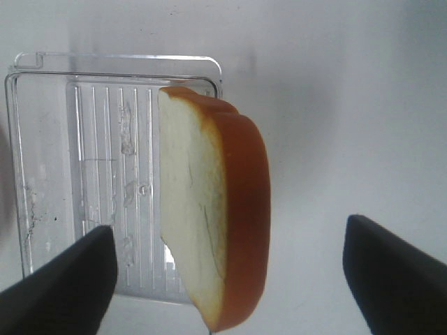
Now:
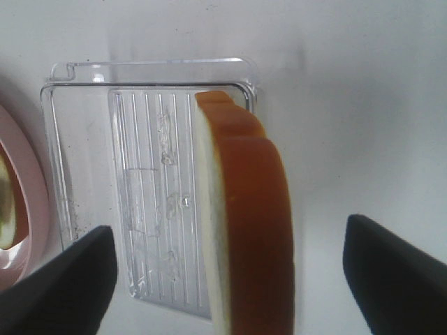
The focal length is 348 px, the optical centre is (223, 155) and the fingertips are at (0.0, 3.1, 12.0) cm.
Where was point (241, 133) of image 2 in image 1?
[225, 111]
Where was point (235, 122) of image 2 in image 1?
[217, 104]
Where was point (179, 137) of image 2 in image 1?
[139, 129]
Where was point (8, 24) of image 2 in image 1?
out of view
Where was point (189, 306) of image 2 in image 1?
[143, 290]
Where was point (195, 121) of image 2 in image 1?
[161, 111]
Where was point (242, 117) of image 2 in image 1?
[219, 101]
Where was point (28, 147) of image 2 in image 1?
out of view
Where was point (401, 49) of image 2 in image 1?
[331, 59]
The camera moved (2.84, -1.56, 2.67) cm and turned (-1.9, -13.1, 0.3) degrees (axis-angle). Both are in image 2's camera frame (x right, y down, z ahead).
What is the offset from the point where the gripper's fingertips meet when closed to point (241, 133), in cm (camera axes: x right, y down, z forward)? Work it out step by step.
Match in image 1: (225, 111)
Lens distortion: small
Without the rotation = (225, 111) rotated by (1.9, 13.1, -0.3) degrees = (306, 98)
Shift in x = 306 - 241 = 65 px
Pixels from centre = 306 - 223 = 83 px
Depth = (focal length × move right - pixels from centre × move ahead) / shift = (348 × 2.84 - 83 × 2.67) / 65 = (988.32 - 221.61) / 65 = 766.71 / 65 = 11.8 cm
Right of the camera = (x - centre x) × depth / focal length = (241 - 223) × 11.8 / 348 = 0.6 cm
Down from the camera = (y - centre y) × depth / focal length = (133 - 155) × 11.8 / 348 = -0.7 cm
From the fingertips = (right, down, depth) - fingertips = (0.6, -0.7, 11.8) - (0.0, 3.1, 12.0) = (0.6, -3.8, -0.2) cm
Would closing now pinch that exact spot? no
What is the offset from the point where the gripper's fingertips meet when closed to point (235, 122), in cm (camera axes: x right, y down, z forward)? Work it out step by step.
Match in image 1: (217, 104)
Lens distortion: small
Without the rotation = (217, 104) rotated by (1.9, 13.1, -0.3) degrees = (298, 91)
Shift in x = 298 - 235 = 63 px
Pixels from centre = 298 - 223 = 75 px
Depth = (focal length × move right - pixels from centre × move ahead) / shift = (348 × 2.84 - 75 × 2.67) / 63 = (988.32 - 200.25) / 63 = 788.07 / 63 = 12.5 cm
Right of the camera = (x - centre x) × depth / focal length = (235 - 223) × 12.5 / 348 = 0.4 cm
Down from the camera = (y - centre y) × depth / focal length = (122 - 155) × 12.5 / 348 = -1.2 cm
From the fingertips = (right, down, depth) - fingertips = (0.4, -1.2, 12.5) - (0.0, 3.1, 12.0) = (0.4, -4.3, 0.5) cm
Would closing now pinch that exact spot? no
